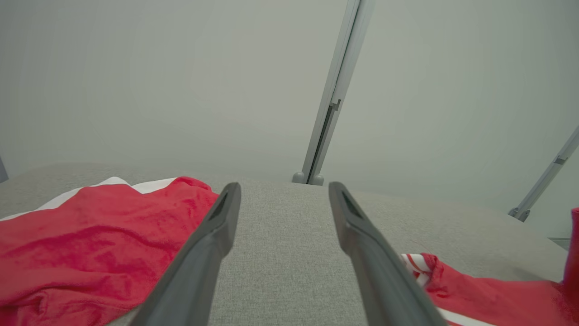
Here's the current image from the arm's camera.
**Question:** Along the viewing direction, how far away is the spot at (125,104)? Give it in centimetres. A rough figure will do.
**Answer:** 62

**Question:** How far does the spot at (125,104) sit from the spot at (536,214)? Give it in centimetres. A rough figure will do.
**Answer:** 171

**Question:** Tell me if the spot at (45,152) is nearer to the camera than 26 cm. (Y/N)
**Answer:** N

